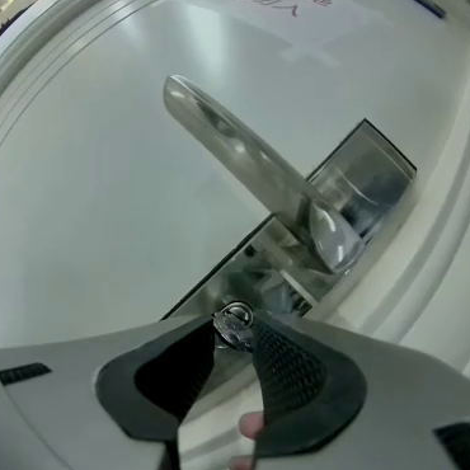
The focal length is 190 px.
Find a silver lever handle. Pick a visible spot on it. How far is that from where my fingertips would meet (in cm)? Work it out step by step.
Where the fingertips would meet: pixel (221, 308), depth ≈ 10.7 cm
Silver lever handle: pixel (280, 188), depth ≈ 7.5 cm
Ahead = object depth − fingertip depth = 7.5 − 10.7 = -3.2 cm
Right of the fingertips ≈ 2.6 cm
Down from the fingertips ≈ -6.5 cm
Distance = √(ahead² + right² + down²) = √((-3.2)² + 2.6² + (-6.5)²) = 7.7 cm
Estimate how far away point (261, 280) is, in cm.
12.3
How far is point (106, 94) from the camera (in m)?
0.182
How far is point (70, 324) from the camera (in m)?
0.139
